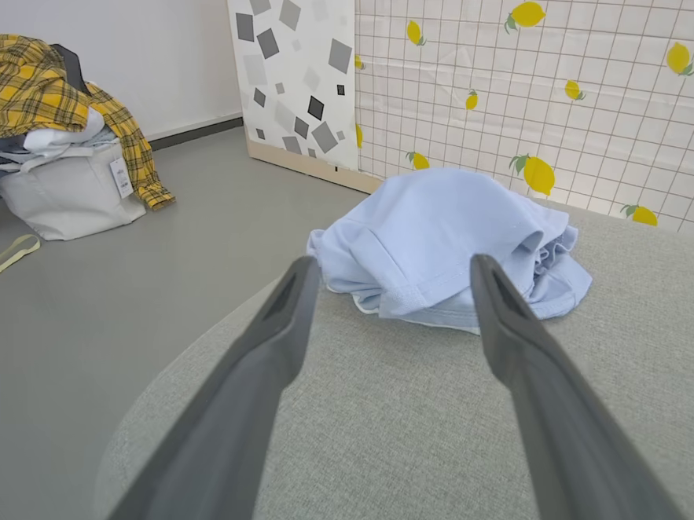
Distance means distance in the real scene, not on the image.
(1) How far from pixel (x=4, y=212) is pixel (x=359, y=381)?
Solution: ~64.0 in
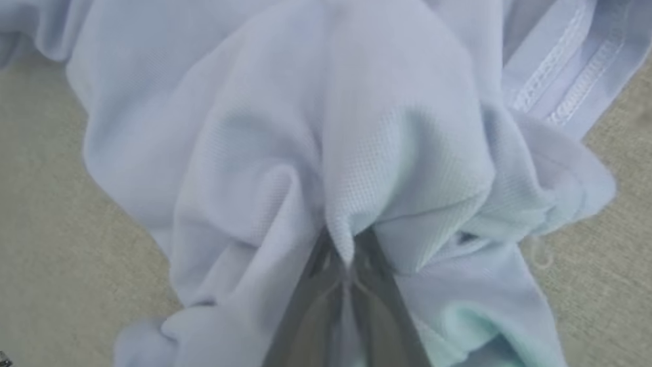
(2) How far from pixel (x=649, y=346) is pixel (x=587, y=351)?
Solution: ~0.8 in
